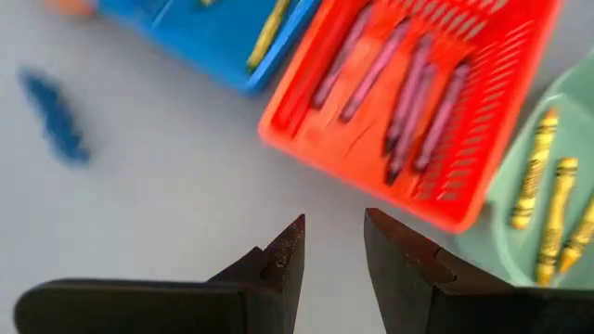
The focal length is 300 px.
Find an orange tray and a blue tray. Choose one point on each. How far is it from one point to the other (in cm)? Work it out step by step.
Orange tray: pixel (492, 32), depth: about 19.7 cm
Blue tray: pixel (209, 33), depth: about 20.7 cm
Difference across the image: about 19.0 cm
Depth difference = 20.7 - 19.7 = 1.0 cm
Distance = sqrt(difference across the image^2 + depth difference^2) = sqrt(19.0^2 + 1.0^2) = 19.0 cm
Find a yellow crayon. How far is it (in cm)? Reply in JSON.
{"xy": [522, 211], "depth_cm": 19.3}
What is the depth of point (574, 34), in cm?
22.5
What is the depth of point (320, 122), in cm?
20.1
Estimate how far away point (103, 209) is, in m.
0.19
